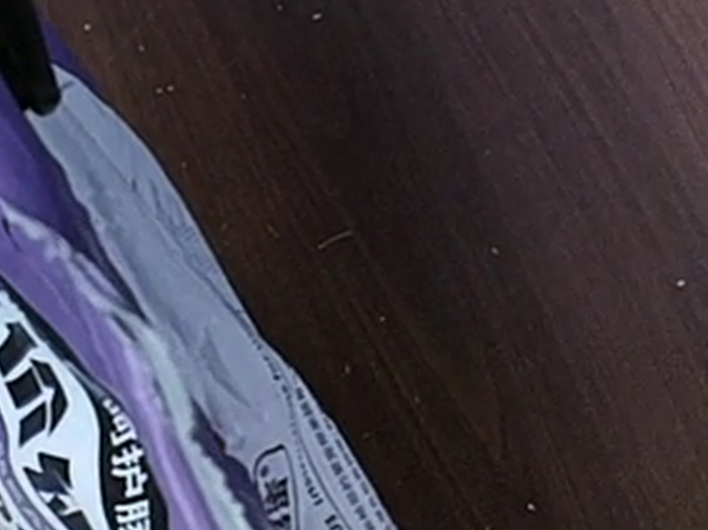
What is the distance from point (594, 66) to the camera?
48.6 centimetres

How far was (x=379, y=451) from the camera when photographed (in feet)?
1.271

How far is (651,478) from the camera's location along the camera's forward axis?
0.412 meters

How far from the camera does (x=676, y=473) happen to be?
0.416 meters

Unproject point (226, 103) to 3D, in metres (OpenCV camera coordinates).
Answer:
(-0.065, -0.082, 0.426)

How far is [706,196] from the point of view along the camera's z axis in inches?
18.65

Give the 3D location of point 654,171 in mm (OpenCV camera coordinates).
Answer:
(174, -50, 471)

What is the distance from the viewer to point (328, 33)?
0.452 meters

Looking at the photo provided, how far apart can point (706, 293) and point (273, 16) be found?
0.944 ft

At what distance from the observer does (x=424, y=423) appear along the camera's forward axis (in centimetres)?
39.6

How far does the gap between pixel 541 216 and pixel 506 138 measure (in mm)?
47

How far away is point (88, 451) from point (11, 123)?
7.2cm

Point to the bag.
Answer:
[73, 368]

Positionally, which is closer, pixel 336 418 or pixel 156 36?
pixel 336 418

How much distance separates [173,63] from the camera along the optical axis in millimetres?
427

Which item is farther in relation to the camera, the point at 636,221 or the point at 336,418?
the point at 636,221
